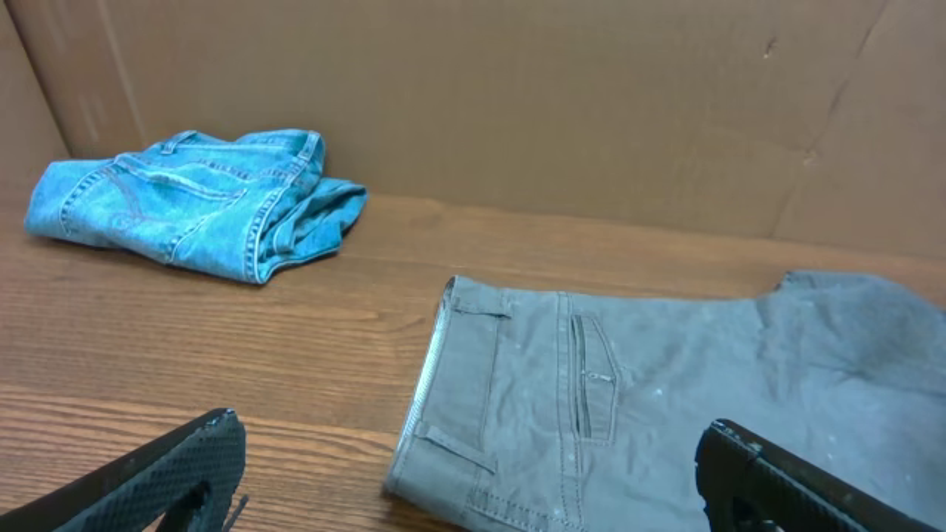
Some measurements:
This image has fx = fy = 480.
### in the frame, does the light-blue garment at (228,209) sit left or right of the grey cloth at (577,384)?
Left.

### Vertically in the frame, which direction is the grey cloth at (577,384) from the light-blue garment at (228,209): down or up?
Down.

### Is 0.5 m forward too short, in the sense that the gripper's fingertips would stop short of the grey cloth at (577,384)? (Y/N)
N.

